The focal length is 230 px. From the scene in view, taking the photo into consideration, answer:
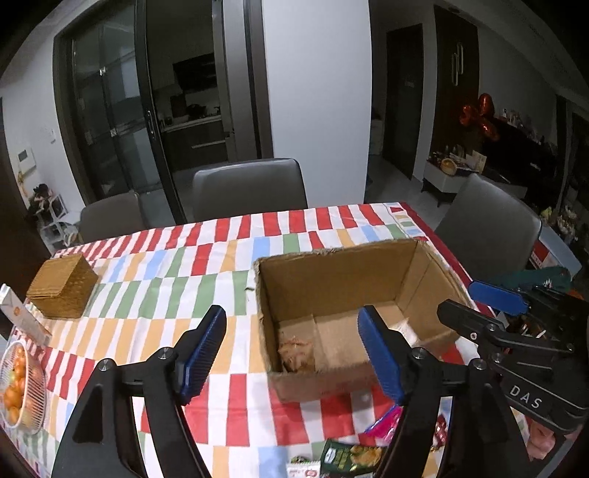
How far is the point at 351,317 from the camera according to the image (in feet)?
1.184

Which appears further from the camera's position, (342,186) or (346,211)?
(342,186)

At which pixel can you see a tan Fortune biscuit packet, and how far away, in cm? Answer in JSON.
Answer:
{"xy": [296, 355], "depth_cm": 26.8}

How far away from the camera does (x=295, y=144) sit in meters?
1.222

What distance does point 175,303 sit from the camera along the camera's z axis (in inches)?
15.96

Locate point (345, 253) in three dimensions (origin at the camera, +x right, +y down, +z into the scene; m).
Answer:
(0.067, 0.003, 0.280)

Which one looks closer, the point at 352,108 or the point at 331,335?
the point at 331,335

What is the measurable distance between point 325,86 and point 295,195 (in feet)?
2.612

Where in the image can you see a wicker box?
(62, 290)

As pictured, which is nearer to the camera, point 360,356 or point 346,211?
point 360,356

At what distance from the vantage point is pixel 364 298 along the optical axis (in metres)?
0.354

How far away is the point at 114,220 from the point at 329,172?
47.67 inches

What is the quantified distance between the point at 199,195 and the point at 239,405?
0.635 m

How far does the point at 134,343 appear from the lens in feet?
1.082

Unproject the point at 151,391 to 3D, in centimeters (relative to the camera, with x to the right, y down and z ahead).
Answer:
(-4.8, 4.8, 5.5)

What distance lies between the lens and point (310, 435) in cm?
22.6

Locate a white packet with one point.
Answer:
(403, 327)

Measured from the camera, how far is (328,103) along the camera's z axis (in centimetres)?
106.8

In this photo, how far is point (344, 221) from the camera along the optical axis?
0.592 meters

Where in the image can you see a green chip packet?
(346, 456)

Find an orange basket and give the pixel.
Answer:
(18, 385)

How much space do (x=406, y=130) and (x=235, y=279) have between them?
300.1 centimetres

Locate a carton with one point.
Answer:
(18, 316)
